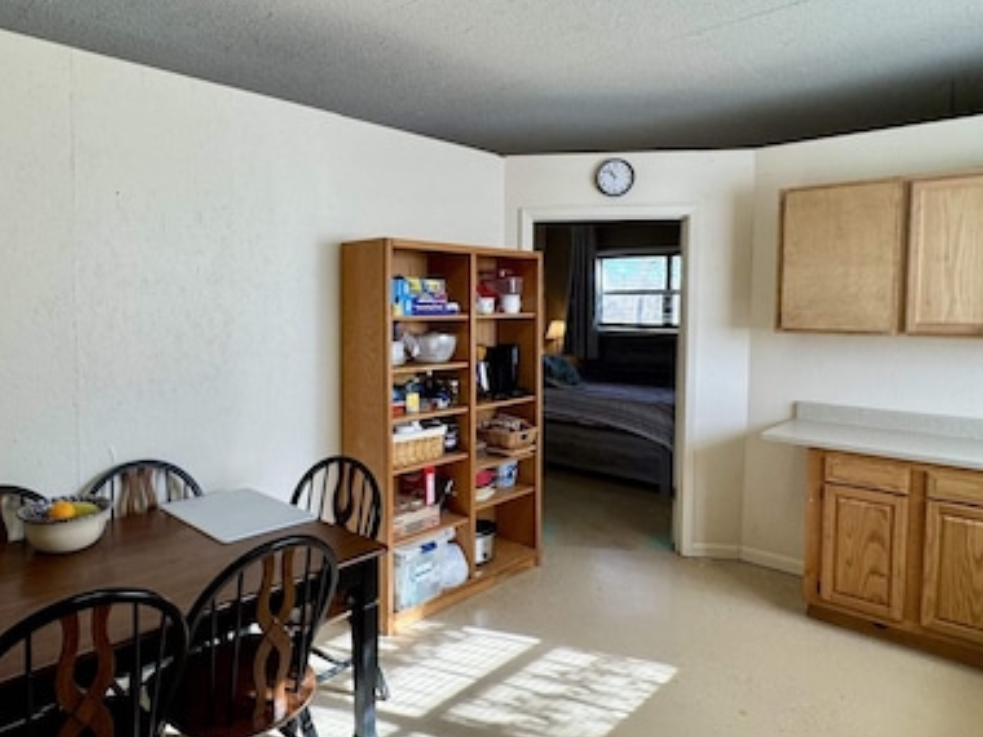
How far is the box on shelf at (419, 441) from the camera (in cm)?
321.5
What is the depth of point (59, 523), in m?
2.08
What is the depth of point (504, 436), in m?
3.74
